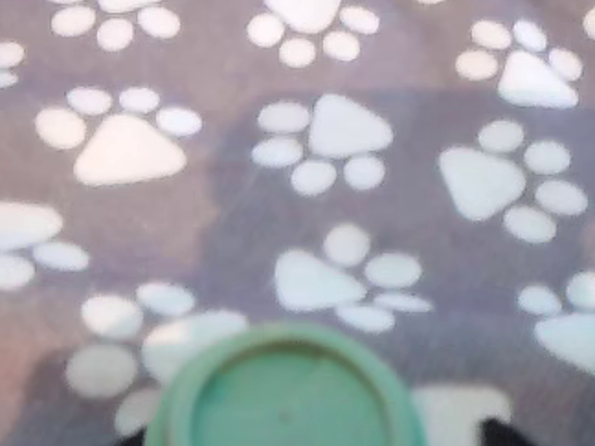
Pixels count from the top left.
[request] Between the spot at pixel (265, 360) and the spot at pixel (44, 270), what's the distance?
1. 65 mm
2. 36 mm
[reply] 1.
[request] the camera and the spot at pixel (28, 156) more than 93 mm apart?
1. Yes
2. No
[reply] 1.
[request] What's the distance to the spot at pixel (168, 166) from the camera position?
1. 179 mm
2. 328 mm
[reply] 1.
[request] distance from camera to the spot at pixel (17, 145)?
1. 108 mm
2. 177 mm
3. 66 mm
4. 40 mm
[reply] 2.
